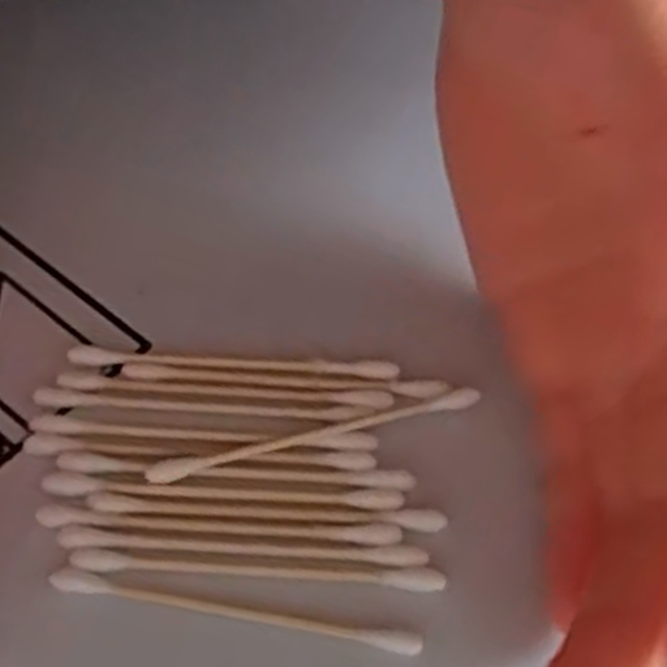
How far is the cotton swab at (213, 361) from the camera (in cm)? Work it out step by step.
Edges: (66, 355), (399, 372)
Real span ≈ 7.3 cm
Apparent span = √((399 − 66)² + (372 − 355)²) = 333 px
Focal length ≈ 950 px
Depth = focal length × real span ÷ apparent span = 950 × 7.3 ÷ 333 = 20.8 cm
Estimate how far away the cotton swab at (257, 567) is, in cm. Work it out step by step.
Edges: (67, 560), (446, 578)
Real span ≈ 7.4 cm
Apparent span = √((446 − 67)² + (578 − 560)²) = 379 px
Depth = focal length × real span ÷ apparent span = 950 × 7.4 ÷ 379 = 18.5 cm
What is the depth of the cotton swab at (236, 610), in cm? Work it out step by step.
Edges: (50, 577), (422, 645)
Real span ≈ 7.2 cm
Apparent span = √((422 − 50)² + (645 − 577)²) = 378 px
Depth = focal length × real span ÷ apparent span = 950 × 7.2 ÷ 378 = 18.1 cm
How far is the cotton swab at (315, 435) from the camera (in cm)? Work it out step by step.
Edges: (144, 477), (479, 393)
Real span ≈ 7.2 cm
Apparent span = √((479 − 144)² + (477 − 393)²) = 345 px
Depth = focal length × real span ÷ apparent span = 950 × 7.2 ÷ 345 = 19.8 cm
